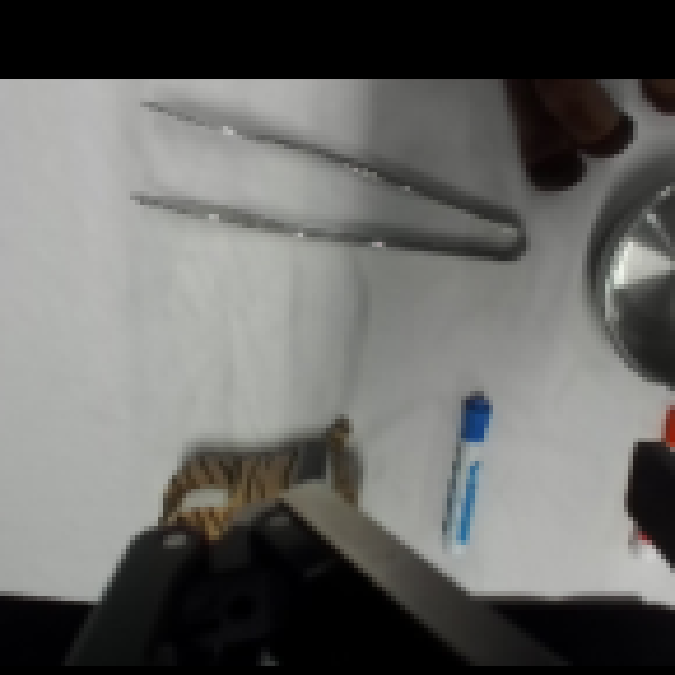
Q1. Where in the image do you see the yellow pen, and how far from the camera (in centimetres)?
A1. No yellow pen in view.

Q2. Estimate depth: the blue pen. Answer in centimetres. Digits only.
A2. 38.7

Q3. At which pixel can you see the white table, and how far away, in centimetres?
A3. <34, 318>, 39.0 cm

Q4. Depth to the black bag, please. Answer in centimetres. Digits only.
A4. Not in frame.

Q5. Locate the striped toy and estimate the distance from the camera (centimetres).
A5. <267, 477>, 36.8 cm

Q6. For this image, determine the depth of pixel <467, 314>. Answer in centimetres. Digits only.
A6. 36.7

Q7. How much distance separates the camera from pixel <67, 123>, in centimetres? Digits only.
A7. 35.1

